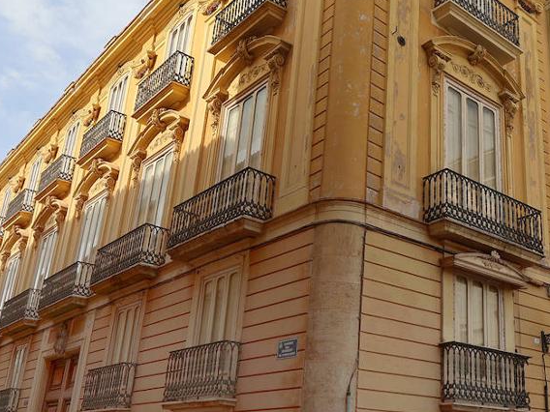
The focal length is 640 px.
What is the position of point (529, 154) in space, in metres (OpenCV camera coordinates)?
(5.45, -1.11, 13.16)

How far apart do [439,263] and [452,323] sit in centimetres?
102

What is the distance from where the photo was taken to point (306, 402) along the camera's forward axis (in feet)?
29.1

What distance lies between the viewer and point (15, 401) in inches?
757

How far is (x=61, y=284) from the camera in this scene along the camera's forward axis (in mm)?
18078

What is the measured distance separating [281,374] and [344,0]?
6.48 m

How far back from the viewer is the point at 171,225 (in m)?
13.5

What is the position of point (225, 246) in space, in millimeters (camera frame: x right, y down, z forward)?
(-880, 730, 11851)

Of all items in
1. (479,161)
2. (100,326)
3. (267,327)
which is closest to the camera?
(267,327)

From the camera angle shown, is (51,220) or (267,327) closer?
(267,327)

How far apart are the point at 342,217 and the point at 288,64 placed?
3.91 m

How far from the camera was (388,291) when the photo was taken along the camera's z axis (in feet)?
32.1

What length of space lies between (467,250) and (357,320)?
9.51ft

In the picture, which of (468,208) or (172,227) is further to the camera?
(172,227)

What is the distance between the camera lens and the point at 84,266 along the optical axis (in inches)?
689

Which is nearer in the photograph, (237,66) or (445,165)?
(445,165)

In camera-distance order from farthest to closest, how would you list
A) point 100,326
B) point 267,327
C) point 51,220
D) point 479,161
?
point 51,220
point 100,326
point 479,161
point 267,327

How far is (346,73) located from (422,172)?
220 cm

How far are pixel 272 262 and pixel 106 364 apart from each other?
21.3 feet

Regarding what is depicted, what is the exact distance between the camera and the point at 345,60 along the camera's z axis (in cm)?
1072

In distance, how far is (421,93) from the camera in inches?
456

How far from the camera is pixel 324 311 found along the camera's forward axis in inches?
362

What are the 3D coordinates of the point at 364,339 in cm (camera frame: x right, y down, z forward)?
(132, 196, 926)
